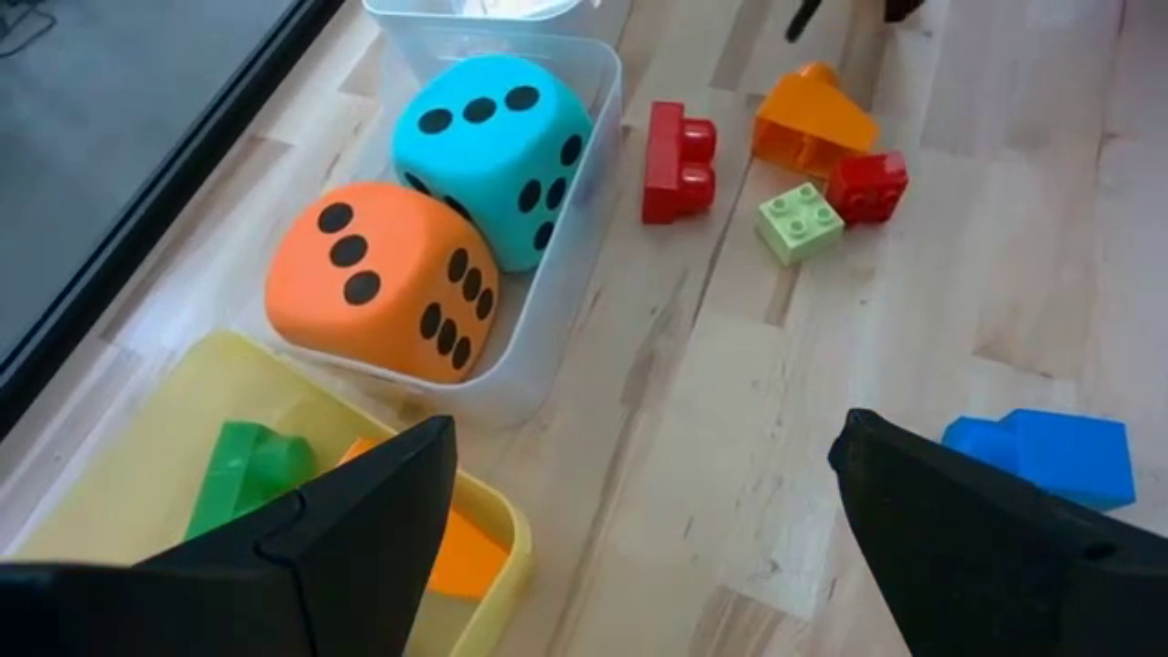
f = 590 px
the red block @ (683,137) how wide
1: 6.8 centimetres 2: 3.6 centimetres
Answer: 2
how long the red block @ (683,137) in real life
1: 6.5 centimetres 2: 4.0 centimetres 3: 10.6 centimetres 4: 17.2 centimetres
Answer: 1
